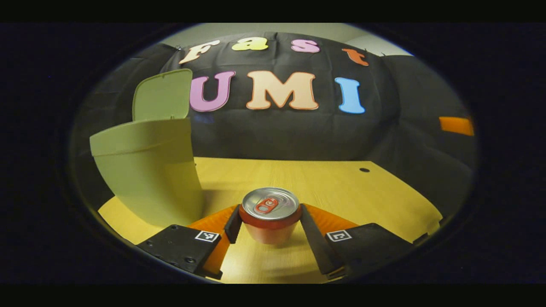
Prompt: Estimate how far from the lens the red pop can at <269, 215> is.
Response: around 117 millimetres

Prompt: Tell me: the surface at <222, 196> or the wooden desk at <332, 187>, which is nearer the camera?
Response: the surface at <222, 196>

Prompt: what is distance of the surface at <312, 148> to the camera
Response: around 730 millimetres

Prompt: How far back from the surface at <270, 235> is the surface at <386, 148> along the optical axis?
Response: around 568 millimetres

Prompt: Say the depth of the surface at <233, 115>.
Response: around 667 millimetres

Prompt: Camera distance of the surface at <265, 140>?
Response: around 725 millimetres

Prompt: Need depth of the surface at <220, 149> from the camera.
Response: around 758 millimetres

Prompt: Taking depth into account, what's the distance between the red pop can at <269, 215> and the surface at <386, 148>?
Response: around 980 millimetres

